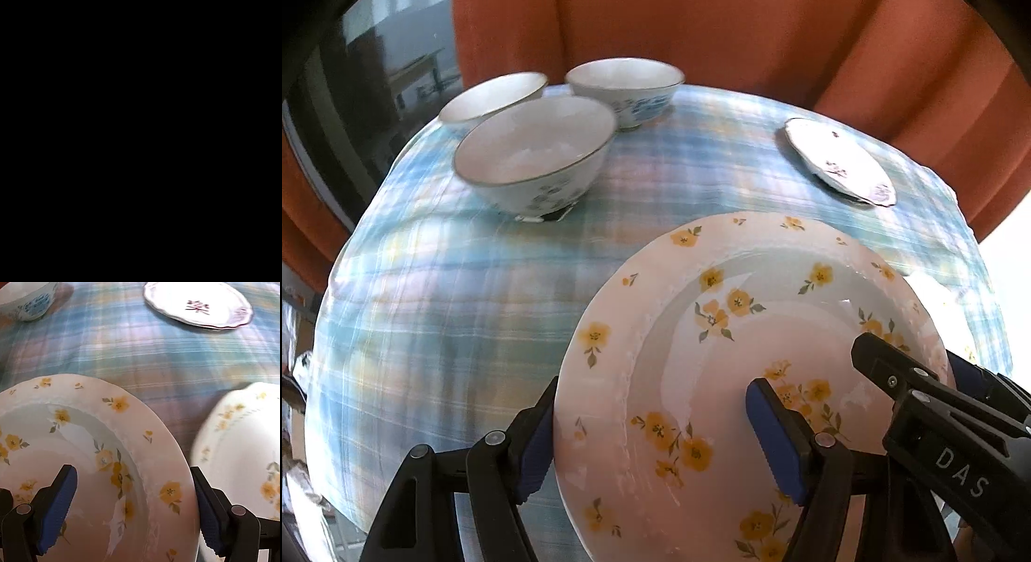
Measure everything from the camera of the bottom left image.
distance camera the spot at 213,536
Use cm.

approximately 7 cm

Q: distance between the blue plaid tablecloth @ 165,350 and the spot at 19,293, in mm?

approximately 289 mm

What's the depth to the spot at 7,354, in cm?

approximately 25 cm

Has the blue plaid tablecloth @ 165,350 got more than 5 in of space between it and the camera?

yes

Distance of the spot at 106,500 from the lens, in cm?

approximately 12 cm

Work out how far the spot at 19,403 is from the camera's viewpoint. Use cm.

approximately 13 cm

